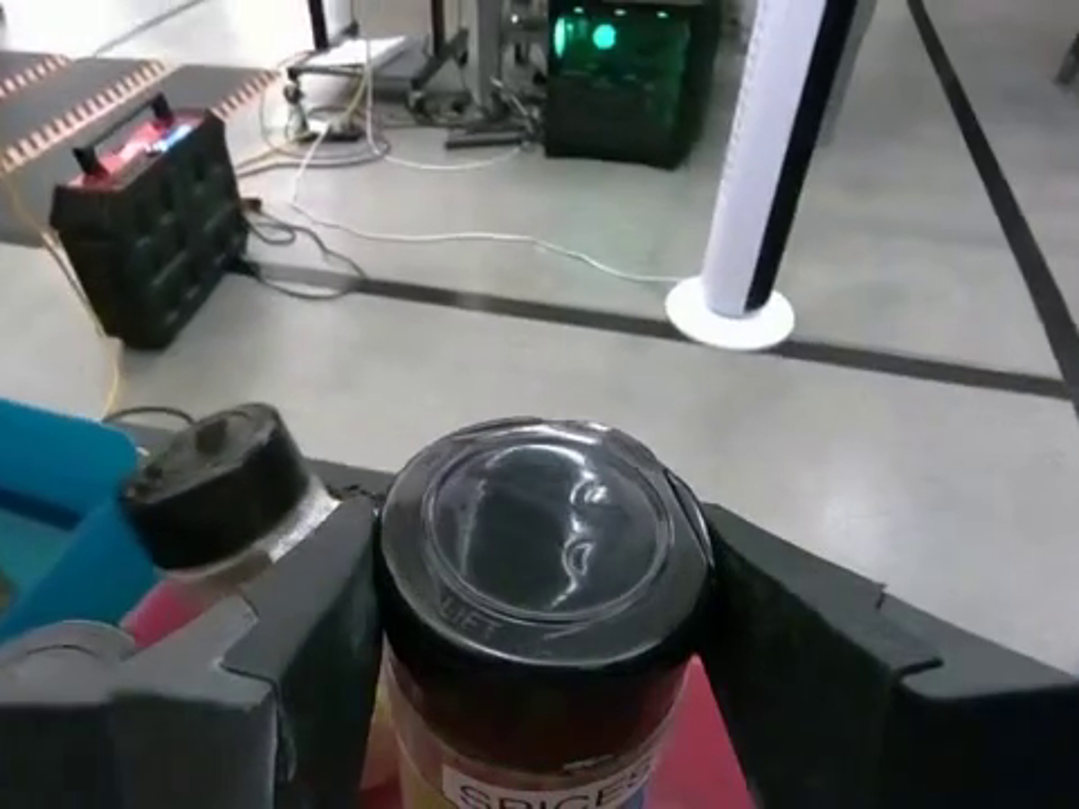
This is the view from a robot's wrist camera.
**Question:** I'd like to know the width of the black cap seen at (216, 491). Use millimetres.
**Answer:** 36

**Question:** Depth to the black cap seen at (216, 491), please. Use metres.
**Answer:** 0.148

